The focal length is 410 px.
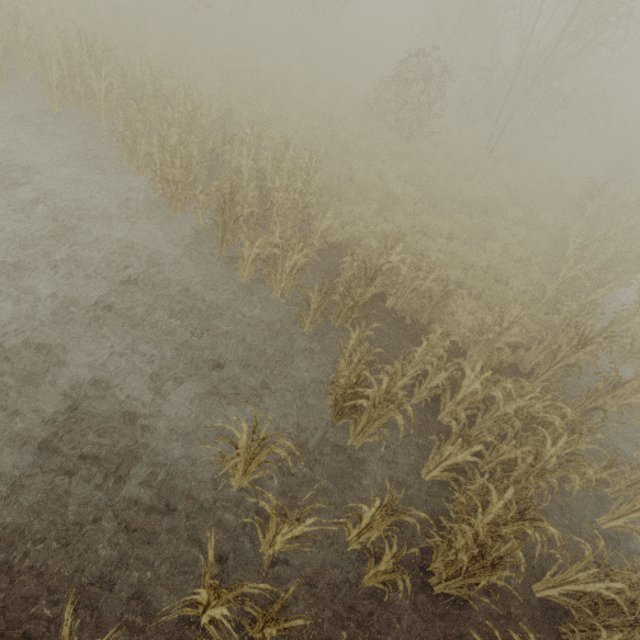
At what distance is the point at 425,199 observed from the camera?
13465mm

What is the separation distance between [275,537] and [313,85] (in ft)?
62.5

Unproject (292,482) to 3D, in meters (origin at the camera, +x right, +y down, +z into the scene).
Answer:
(-0.44, 2.47, 6.04)

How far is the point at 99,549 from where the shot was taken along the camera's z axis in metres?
4.70

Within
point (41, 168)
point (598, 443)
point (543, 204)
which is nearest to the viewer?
point (598, 443)

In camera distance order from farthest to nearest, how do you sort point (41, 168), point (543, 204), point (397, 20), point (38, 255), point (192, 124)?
point (397, 20) → point (543, 204) → point (192, 124) → point (41, 168) → point (38, 255)

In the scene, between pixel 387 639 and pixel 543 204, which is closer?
pixel 387 639

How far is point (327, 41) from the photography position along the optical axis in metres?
25.0

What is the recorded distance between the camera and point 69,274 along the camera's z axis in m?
7.46

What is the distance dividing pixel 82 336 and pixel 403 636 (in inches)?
256

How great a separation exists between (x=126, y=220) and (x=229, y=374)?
4653mm

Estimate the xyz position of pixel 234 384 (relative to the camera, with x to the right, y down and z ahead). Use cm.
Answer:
(-150, 113, 693)

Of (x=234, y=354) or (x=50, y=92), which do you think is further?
(x=50, y=92)

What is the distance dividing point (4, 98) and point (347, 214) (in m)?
9.94

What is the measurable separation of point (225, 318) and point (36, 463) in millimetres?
3883

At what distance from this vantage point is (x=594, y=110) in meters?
25.9

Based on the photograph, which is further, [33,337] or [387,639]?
[33,337]

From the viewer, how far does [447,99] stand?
1660cm

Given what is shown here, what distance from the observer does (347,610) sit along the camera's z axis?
5.12 meters

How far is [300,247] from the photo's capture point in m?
7.93

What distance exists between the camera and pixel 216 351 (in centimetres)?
729

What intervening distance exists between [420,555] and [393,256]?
17.9ft

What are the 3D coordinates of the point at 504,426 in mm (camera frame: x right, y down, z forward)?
(3318, 1956, 7545)
